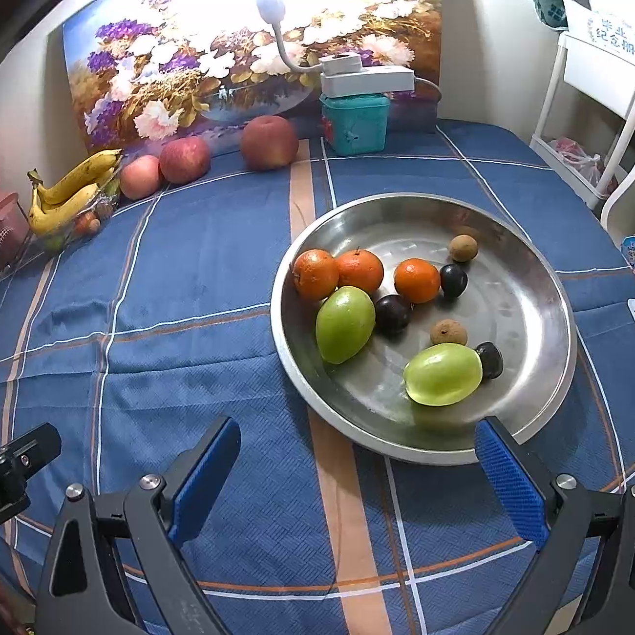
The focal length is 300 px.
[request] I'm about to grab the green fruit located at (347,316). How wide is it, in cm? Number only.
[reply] 5.0
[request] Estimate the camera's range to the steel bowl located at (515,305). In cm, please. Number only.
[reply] 23.9
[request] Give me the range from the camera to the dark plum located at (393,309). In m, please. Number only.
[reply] 0.213
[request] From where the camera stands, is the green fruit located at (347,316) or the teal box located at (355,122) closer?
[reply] green fruit
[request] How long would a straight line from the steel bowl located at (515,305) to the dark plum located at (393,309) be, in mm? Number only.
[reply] 118
